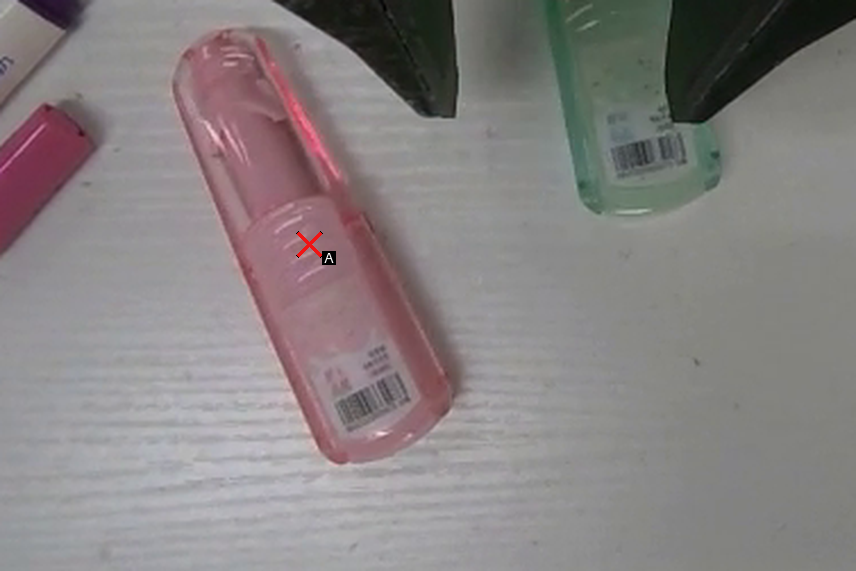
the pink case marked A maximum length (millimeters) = 84
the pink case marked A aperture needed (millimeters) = 25
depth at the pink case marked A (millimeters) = 162
